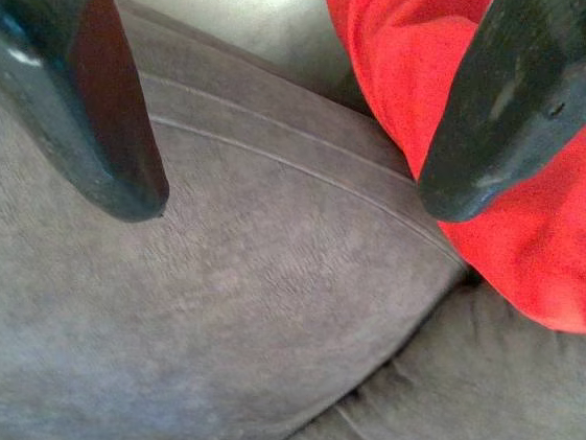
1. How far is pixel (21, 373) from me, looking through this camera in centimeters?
roughly 33.8 cm
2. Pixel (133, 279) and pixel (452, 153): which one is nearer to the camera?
pixel (452, 153)
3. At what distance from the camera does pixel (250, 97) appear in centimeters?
roughly 33.8 cm
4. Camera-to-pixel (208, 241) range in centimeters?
roughly 29.7 cm
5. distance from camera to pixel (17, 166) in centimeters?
roughly 25.3 cm
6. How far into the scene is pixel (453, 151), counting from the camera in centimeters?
roughly 8.5 cm
